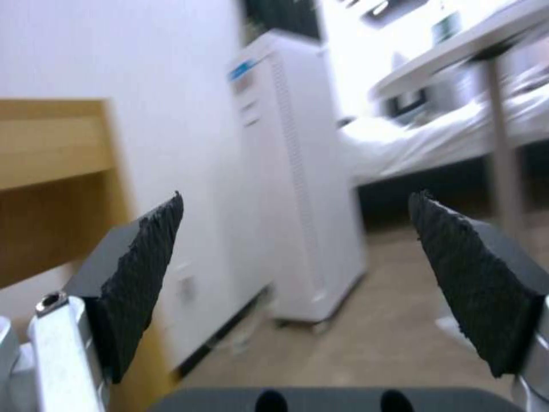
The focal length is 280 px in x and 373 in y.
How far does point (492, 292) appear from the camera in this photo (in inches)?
3.14

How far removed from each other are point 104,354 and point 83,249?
2.163 feet

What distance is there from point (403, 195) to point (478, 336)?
8.542ft

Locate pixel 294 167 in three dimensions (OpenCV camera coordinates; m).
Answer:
(0.093, -0.130, 1.258)

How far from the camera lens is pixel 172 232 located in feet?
0.378

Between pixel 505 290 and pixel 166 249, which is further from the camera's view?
pixel 166 249

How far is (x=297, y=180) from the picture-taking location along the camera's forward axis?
126.4cm

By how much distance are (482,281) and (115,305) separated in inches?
4.20

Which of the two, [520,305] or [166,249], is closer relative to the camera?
[520,305]

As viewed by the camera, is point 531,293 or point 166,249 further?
point 166,249

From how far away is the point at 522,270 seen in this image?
7.6 cm

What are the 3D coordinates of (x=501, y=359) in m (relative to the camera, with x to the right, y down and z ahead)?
(0.064, 0.032, 0.078)

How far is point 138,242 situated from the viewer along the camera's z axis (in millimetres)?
89

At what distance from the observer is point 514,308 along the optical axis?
0.238ft

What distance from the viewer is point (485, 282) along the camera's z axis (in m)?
0.083

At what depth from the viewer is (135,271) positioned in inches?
3.38

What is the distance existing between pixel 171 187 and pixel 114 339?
57.56 inches
